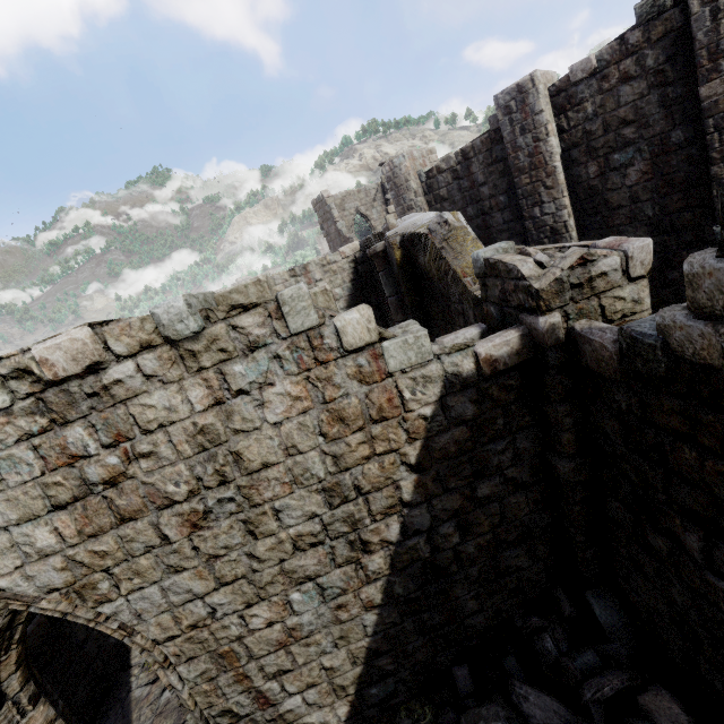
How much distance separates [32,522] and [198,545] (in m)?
1.70

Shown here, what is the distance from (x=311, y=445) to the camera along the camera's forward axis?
4.11m

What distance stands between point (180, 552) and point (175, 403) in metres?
1.80

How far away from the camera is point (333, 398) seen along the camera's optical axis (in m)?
4.06

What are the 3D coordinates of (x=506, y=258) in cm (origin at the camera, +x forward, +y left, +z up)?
(425, -169, 121)

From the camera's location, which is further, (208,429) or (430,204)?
(430,204)

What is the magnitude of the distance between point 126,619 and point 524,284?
6.00 meters

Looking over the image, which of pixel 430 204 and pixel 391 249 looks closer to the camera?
pixel 391 249

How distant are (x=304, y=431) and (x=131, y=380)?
186 centimetres

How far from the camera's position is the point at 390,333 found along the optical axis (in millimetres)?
4035

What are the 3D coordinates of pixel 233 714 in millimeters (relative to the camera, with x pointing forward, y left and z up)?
(4895, 1736, -4765)

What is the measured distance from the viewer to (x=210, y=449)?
397 centimetres

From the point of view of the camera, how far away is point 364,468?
170 inches

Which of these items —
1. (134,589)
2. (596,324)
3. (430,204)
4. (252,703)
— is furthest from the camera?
(430,204)

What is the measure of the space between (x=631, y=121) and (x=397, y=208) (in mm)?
7827

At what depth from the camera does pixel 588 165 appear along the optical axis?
999cm

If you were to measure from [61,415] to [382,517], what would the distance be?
3692 mm

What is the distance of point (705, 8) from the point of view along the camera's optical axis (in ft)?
23.8

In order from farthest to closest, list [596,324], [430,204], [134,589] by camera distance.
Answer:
1. [430,204]
2. [134,589]
3. [596,324]

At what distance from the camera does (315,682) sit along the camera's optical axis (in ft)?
16.4

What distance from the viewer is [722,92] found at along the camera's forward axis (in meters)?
7.55

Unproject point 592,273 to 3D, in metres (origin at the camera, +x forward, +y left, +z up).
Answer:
(3.78, -2.40, 0.93)

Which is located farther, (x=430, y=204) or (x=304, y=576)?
(x=430, y=204)
